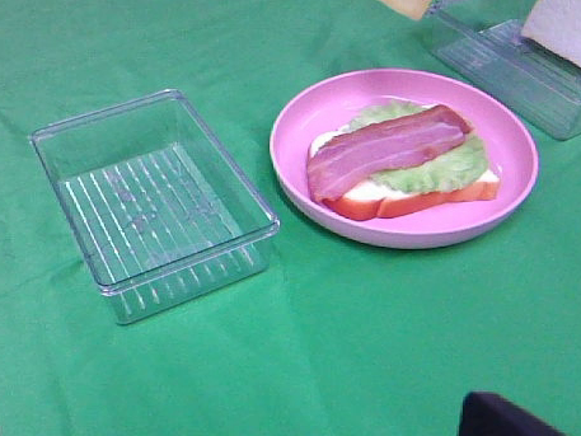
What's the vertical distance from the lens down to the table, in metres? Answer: 0.356 m
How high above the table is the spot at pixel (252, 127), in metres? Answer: 0.000 m
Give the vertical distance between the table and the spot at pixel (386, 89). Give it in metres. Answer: 0.021 m
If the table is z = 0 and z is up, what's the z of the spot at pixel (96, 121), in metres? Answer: 0.044 m
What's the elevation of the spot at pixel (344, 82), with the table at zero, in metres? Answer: 0.029 m
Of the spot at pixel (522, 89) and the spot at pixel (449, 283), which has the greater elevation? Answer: the spot at pixel (522, 89)
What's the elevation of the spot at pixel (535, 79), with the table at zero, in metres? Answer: 0.036 m
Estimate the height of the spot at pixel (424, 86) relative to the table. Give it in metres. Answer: 0.027 m
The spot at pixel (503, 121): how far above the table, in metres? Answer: 0.026 m
